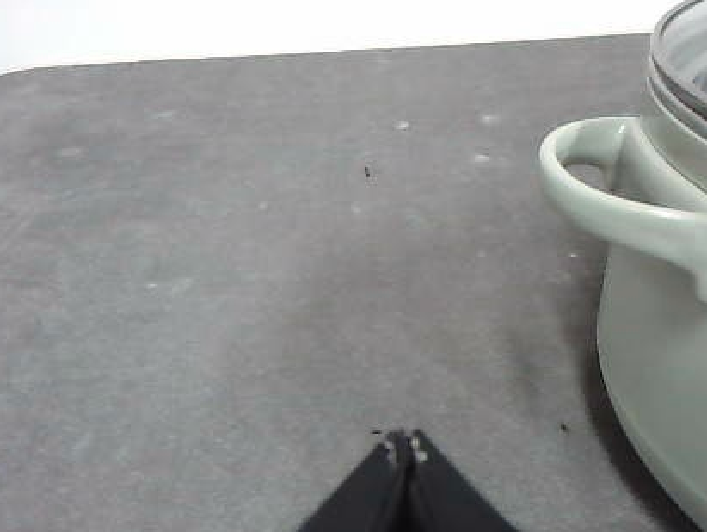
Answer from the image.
If I'm looking through this camera, how far away is the bare dark table @ column 152, row 315 in centimeters? A rough figure will do. Leave out the unit.
39
If I'm looking through this camera, how far away is the spot at pixel column 393, row 420 in centimeters? A rough figure will do. Leave out the unit.
31
If I'm looking through this camera, how far away is the spot at pixel column 680, row 281 in centimeters? A rough figure will do. Leave out the unit.
21
If I'm looking through this camera, how far away is the spot at pixel column 484, row 178 in centimeters? A rough figure will do. Leave out the unit.
49
If I'm looking through this camera, how far away is the spot at pixel column 288, row 371 in centimeters? A rough figure will do. Leave out the unit.
34
If I'm looking through this camera, how far away is the spot at pixel column 413, row 450 in centimeters? A rough figure will do. Leave out the unit.
12
From the camera's point of view, which is nearer: the spot at pixel column 608, row 43 or the spot at pixel column 159, row 364?
spot at pixel column 159, row 364
